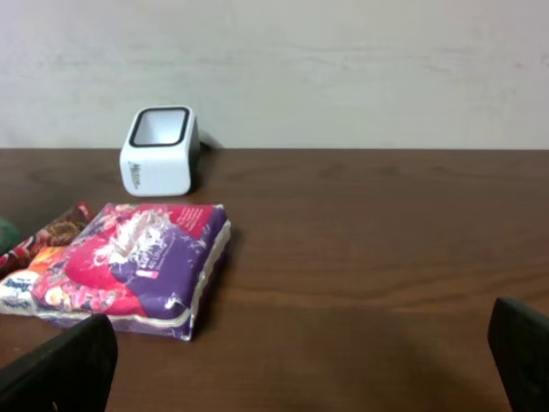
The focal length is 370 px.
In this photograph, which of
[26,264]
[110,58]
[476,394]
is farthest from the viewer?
[110,58]

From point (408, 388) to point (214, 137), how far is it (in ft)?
1.574

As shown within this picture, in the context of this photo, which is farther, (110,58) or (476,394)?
(110,58)

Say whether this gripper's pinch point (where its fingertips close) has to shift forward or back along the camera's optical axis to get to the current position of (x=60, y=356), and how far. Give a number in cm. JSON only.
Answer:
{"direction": "back", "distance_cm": 1.8}

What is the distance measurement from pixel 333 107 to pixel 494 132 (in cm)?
25.5

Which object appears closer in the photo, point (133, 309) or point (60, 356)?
point (60, 356)

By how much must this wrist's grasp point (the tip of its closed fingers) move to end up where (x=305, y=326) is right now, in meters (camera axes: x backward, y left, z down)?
(-0.208, -0.021, 0.064)

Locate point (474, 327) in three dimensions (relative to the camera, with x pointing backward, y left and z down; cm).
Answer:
(-29.0, -16.1, 9.8)

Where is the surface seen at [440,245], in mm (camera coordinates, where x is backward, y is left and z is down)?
(-381, -175, 41)

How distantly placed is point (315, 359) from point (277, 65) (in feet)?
1.389

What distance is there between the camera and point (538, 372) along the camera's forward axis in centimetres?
7.6

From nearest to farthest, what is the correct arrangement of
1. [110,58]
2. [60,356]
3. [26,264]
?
[60,356]
[26,264]
[110,58]

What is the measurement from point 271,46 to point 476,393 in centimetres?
48.3

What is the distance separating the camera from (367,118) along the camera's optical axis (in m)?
0.573

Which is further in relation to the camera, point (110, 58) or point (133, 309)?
point (110, 58)

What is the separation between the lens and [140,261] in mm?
292

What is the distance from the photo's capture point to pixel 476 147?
57.4 centimetres

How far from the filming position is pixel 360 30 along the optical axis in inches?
20.08

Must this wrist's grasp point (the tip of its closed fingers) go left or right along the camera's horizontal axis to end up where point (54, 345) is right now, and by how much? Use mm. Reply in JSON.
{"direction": "left", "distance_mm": 50}

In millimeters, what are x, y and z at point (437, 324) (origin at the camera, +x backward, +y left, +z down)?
(-296, -133, 97)

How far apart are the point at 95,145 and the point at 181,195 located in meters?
0.264

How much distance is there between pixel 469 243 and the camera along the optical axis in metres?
0.380

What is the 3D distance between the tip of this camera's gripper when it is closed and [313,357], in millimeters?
201

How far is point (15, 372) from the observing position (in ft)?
0.226

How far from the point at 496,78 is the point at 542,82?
6.6cm

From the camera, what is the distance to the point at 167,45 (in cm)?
55.4

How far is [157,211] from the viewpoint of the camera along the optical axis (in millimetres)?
350
